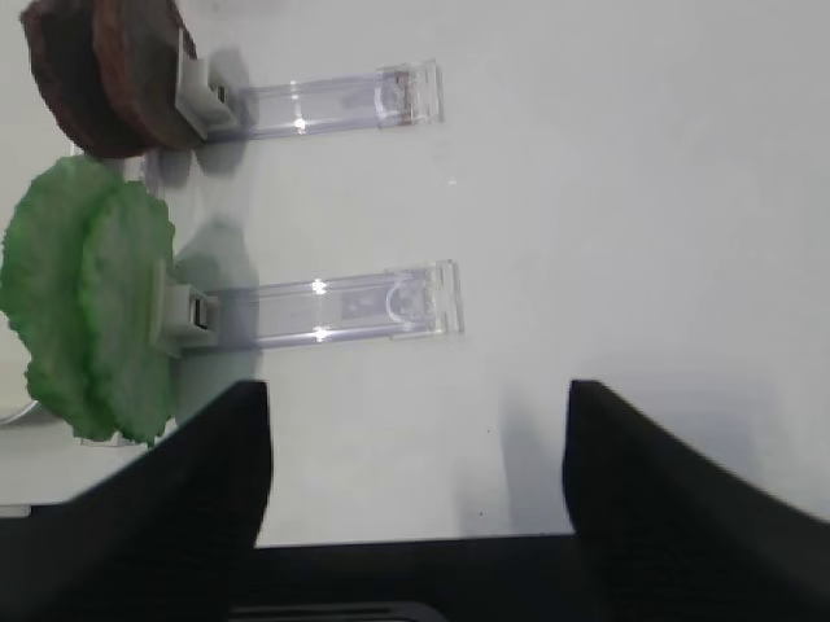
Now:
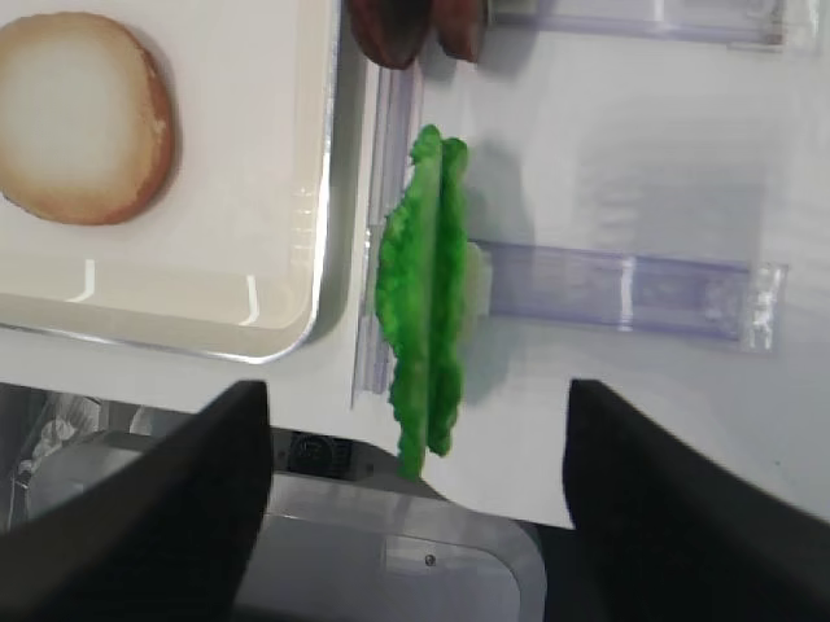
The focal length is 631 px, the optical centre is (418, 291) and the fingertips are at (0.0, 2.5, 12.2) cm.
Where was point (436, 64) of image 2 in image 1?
[173, 173]
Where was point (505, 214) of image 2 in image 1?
[233, 270]
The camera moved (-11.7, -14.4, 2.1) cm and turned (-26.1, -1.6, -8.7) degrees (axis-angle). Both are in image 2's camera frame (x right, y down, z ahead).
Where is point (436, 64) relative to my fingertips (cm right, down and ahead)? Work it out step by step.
Match in image 1: (173, 173)
Lens distortion: small
Without the rotation = (173, 173) rotated by (26.1, 1.6, 8.7) degrees = (188, -222)
Shift in y = -222 − 64 = -286 px
Pixels from centre = -222 − 291 = -513 px
Depth = (focal length × move down − pixels from centre × move ahead) ÷ shift = (631 × (-14.4) − (-513) × 2.1) ÷ (-286) = (-9086.4 − (-1077.3)) ÷ (-286) = -8009.1 ÷ (-286) = 28.0 cm
Right of the camera = (x − centre x) × depth ÷ focal length = (436 − 418) × 28.0 ÷ 631 = 0.8 cm
Down from the camera = (y − centre y) × depth ÷ focal length = (64 − 291) × 28.0 ÷ 631 = -10.1 cm
Offset = (right, down, depth) − fingertips = (0.8, -10.1, 28.0) − (0.0, 2.5, 12.2) = (0.8, -12.6, 15.8) cm
Is that point where the fingertips would close? no
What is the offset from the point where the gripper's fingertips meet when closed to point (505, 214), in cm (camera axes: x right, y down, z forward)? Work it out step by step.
Match in image 1: (233, 270)
Lens distortion: small
Without the rotation = (233, 270) rotated by (26.1, 1.6, 8.7) degrees = (257, -74)
Shift in y = -74 − 214 = -288 px
Pixels from centre = -74 − 291 = -365 px
Depth = (focal length × move down − pixels from centre × move ahead) ÷ shift = (631 × (-14.4) − (-365) × 2.1) ÷ (-288) = (-9086.4 − (-766.5)) ÷ (-288) = -8319.9 ÷ (-288) = 28.9 cm
Right of the camera = (x − centre x) × depth ÷ focal length = (505 − 418) × 28.9 ÷ 631 = 4.0 cm
Down from the camera = (y − centre y) × depth ÷ focal length = (214 − 291) × 28.9 ÷ 631 = -3.5 cm
Offset = (right, down, depth) − fingertips = (4.0, -3.5, 28.9) − (0.0, 2.5, 12.2) = (4.0, -6.0, 16.7) cm
Is that point where the fingertips would close? no
